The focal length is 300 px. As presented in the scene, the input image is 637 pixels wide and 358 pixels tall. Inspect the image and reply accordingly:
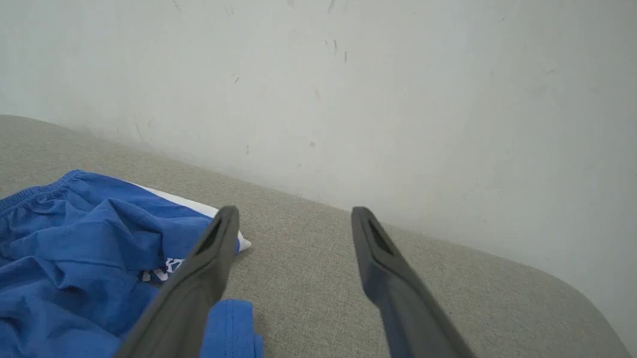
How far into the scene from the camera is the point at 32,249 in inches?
8.32

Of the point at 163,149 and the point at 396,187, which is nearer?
the point at 396,187

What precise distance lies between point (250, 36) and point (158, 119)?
278mm

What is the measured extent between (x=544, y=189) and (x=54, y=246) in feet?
1.987

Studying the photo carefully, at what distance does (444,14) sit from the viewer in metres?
0.393

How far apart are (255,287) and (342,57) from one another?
0.347 metres

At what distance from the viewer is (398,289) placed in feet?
0.246

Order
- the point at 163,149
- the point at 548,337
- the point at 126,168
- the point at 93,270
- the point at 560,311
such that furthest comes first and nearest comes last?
the point at 163,149 > the point at 126,168 > the point at 560,311 > the point at 548,337 > the point at 93,270

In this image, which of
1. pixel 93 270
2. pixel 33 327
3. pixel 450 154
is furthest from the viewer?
pixel 450 154

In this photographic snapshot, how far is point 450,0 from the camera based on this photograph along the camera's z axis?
38.4cm

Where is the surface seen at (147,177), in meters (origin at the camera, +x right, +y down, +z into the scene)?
(-0.241, -0.001, 0.400)

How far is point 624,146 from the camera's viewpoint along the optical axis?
41.8cm

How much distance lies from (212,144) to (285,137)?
0.163m

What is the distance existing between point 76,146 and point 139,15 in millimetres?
254

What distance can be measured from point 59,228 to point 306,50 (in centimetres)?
38.6

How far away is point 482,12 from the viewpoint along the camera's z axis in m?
0.383

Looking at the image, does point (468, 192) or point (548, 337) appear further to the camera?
point (468, 192)

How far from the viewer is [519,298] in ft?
1.198

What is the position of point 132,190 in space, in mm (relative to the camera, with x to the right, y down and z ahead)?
(-208, 13, 315)

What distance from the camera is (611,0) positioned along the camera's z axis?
347mm

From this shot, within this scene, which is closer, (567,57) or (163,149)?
(567,57)

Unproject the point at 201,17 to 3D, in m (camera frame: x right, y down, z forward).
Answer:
(-0.194, -0.266, 0.470)

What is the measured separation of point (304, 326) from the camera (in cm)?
25.5
